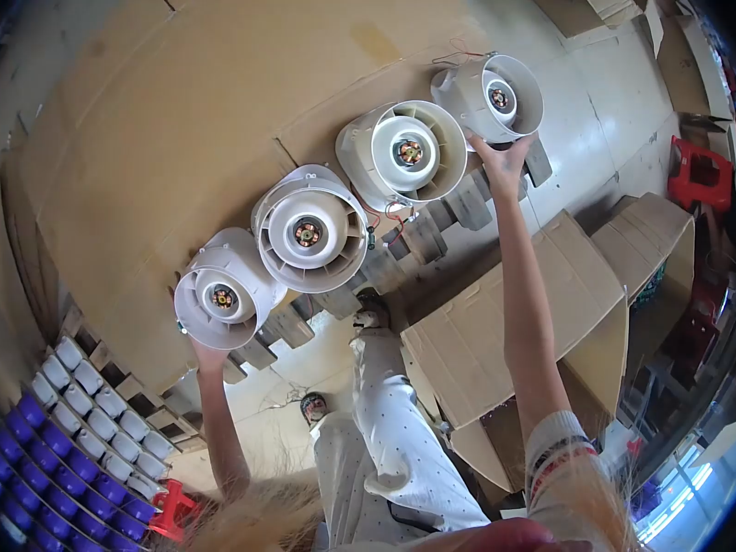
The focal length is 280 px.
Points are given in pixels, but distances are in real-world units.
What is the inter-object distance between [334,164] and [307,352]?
65.9cm

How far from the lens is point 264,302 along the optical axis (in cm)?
33.0

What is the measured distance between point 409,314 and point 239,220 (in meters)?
0.559

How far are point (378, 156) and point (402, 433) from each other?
0.382 m

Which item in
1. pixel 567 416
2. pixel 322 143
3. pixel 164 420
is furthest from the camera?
pixel 164 420

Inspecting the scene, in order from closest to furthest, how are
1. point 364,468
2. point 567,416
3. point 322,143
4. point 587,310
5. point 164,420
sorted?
point 567,416 < point 322,143 < point 587,310 < point 364,468 < point 164,420

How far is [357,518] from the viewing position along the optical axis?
36.7 cm

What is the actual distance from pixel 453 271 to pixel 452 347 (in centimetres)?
32.9

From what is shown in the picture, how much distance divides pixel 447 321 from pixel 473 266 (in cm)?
30.0

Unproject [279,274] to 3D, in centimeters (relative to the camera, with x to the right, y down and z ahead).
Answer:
(-11.1, -0.1, 34.3)

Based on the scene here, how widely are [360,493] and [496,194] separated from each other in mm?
563

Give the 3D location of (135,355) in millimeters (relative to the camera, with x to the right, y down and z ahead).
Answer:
(-472, 165, 414)

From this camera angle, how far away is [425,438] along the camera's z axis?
1.240 feet

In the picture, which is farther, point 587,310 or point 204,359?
point 587,310

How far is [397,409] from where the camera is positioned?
401 mm

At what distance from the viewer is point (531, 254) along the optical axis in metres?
0.331

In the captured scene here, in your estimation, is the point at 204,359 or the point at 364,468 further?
the point at 364,468

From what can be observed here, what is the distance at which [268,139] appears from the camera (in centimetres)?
32.3

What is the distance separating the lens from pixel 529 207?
0.766 m

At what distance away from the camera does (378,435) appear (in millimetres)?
382

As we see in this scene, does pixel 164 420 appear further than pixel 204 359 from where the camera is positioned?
Yes

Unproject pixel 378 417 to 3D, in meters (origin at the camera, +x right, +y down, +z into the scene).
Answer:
(0.018, 0.215, 0.393)

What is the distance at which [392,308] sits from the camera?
2.694 ft
